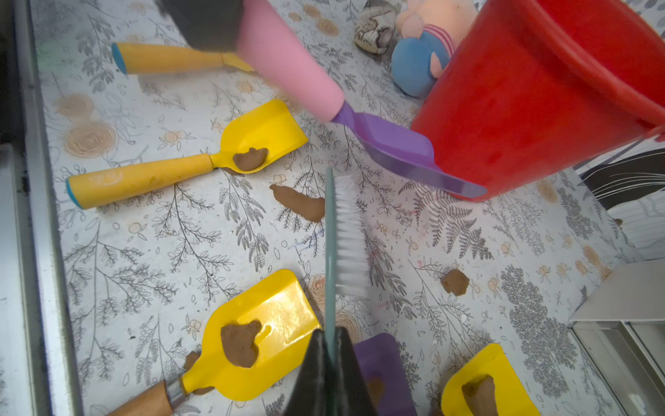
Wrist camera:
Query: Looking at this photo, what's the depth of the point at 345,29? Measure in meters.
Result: 0.40 meters
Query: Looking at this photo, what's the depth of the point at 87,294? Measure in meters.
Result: 0.18 meters
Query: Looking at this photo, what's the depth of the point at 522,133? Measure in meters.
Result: 0.21 meters
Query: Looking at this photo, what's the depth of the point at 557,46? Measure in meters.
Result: 0.16 meters
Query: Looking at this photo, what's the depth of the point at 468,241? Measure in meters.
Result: 0.30 meters
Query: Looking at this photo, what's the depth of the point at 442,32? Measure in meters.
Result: 0.33 meters
